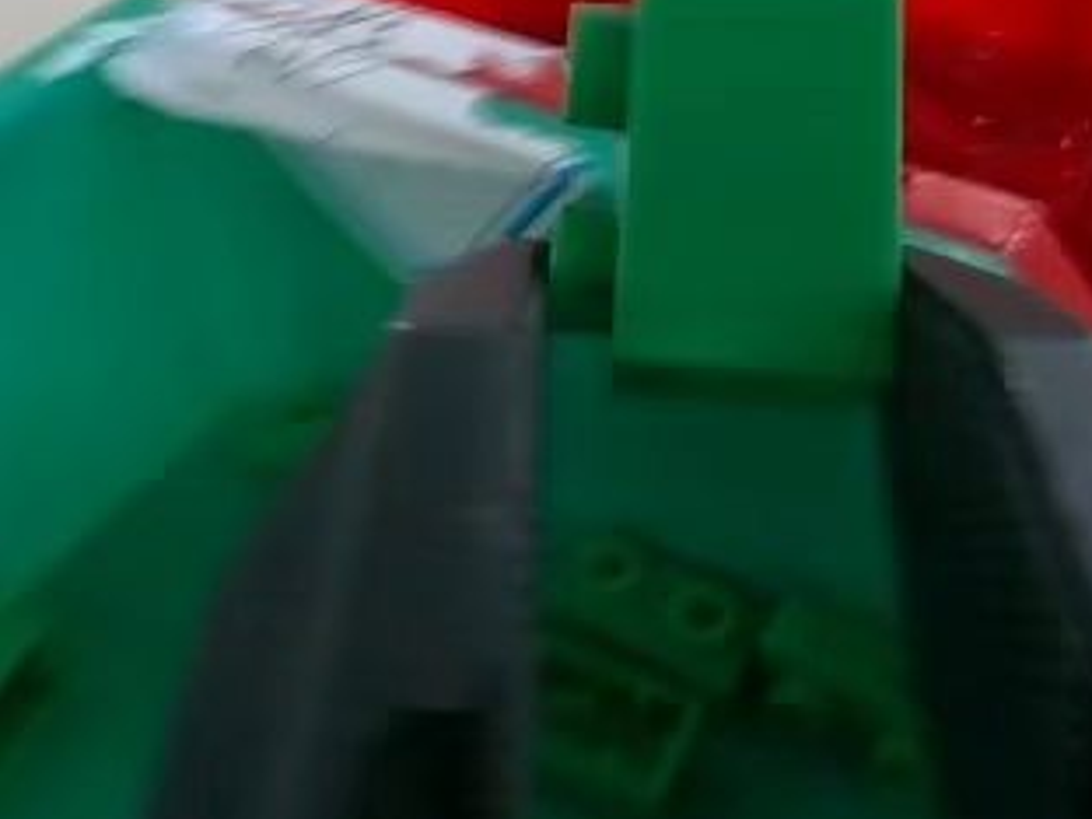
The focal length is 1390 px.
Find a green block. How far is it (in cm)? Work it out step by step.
Position in the image: (757, 162)
Edges: (629, 151), (901, 166)
Span in pixels = sqrt((901 - 629)**2 + (166 - 151)**2) = 272 px
Physical span ~ 1.9 cm
Distance from the camera = focal length * physical span / span in pixels = 1390 * 1.9 / 272 = 9.7 cm
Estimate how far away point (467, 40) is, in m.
0.197
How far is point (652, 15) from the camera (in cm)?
9.7
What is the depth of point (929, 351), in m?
0.086
